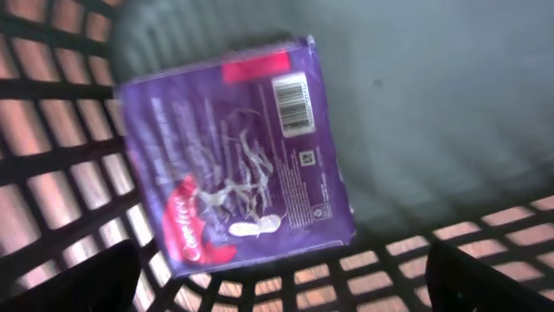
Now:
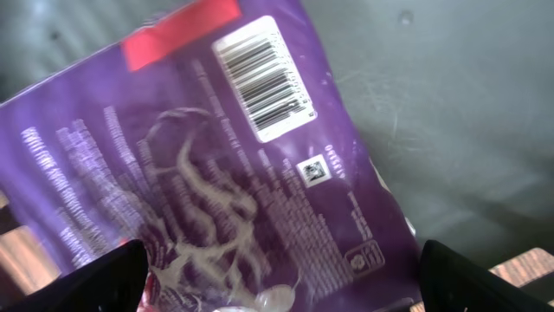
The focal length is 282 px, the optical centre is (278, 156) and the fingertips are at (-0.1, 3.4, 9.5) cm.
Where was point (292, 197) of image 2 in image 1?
[292, 169]
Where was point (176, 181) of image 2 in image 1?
[237, 146]
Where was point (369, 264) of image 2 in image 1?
[323, 215]
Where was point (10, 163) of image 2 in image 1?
[136, 115]
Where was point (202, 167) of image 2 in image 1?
[251, 142]
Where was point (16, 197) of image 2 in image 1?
[133, 133]
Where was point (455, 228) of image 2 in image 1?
[378, 218]
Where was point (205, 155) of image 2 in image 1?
[254, 136]
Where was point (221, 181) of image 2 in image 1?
[258, 152]
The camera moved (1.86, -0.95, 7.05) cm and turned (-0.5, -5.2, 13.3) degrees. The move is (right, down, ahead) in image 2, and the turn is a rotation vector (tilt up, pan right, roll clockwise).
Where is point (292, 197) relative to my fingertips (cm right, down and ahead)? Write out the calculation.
In image 1: (292, 169)
Lens distortion: small
Corrected for the turn = (292, 169) rotated by (0.5, 5.2, -13.3) degrees = (320, 160)
Disparity in y = 160 − 197 = -37 px
Pixels from centre = 160 − 156 = 4 px
Depth = (focal length × move down − pixels from centre × move ahead) / disparity = (282 × (-0.95) − 4 × 7.05) / (-37) = (-267.9 − 28.2) / (-37) = -296.1 / (-37) = 8.0 cm
Right of the camera = (x − centre x) × depth / focal length = (292 − 278) × 8.0 / 282 = 0.4 cm
Down from the camera = (y − centre y) × depth / focal length = (197 − 156) × 8.0 / 282 = 1.2 cm
From the fingertips = (right, down, depth) − fingertips = (0.4, 1.2, 8.0) − (-0.1, 3.4, 9.5) = (0.5, -2.2, -1.5) cm
Is that point where the fingertips would close? no
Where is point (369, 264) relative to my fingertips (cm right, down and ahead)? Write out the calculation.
In image 1: (323, 215)
Lens distortion: small
Corrected for the turn = (323, 215) rotated by (0.5, 5.2, -13.3) degrees = (362, 199)
Disparity in y = 199 − 264 = -65 px
Pixels from centre = 199 − 156 = 43 px
Depth = (focal length × move down − pixels from centre × move ahead) / disparity = (282 × (-0.95) − 43 × 7.05) / (-65) = (-267.9 − 303.15) / (-65) = -571.05 / (-65) = 8.8 cm
Right of the camera = (x − centre x) × depth / focal length = (369 − 278) × 8.8 / 282 = 2.8 cm
Down from the camera = (y − centre y) × depth / focal length = (264 − 156) × 8.8 / 282 = 3.4 cm
From the fingertips = (right, down, depth) − fingertips = (2.8, 3.4, 8.8) − (-0.1, 3.4, 9.5) = (2.9, 0.0, -0.7) cm
Is that point where the fingertips would close? maybe
